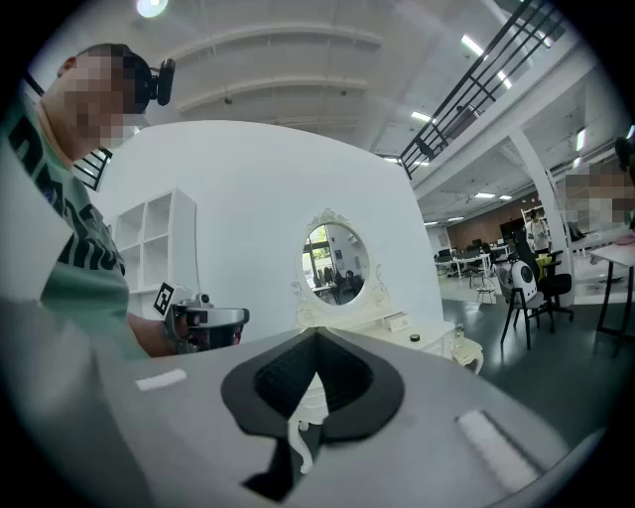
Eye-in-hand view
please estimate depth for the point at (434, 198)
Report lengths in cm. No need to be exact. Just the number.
313
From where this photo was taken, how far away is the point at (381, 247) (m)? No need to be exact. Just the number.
1.03
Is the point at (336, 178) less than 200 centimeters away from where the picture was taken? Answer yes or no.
Yes
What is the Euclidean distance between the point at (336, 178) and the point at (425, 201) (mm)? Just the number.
3378
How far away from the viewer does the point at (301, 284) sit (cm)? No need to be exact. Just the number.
91
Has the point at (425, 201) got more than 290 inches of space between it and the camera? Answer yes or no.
No
